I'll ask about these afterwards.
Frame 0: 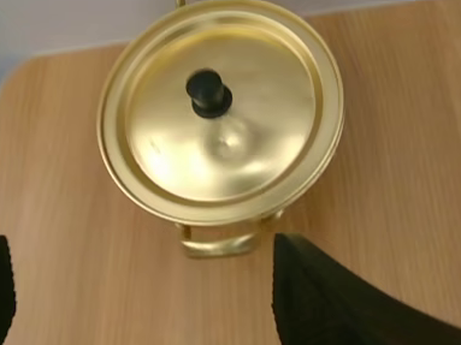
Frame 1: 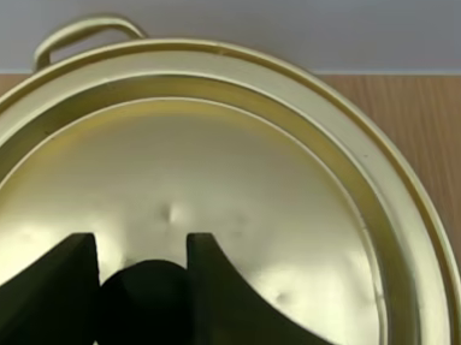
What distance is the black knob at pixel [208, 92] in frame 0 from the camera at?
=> 0.292 m
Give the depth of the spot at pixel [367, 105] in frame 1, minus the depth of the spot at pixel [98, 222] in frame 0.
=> -0.126 m
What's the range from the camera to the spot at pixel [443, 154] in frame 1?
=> 0.256 m
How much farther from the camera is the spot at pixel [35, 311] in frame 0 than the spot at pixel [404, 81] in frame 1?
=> 0.112 m
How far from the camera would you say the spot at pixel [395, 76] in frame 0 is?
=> 0.370 m
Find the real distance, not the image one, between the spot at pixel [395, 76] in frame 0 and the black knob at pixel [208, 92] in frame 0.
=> 0.164 m
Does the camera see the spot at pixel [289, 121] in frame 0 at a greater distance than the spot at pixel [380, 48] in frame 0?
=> No
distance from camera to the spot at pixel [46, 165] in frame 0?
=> 0.425 m
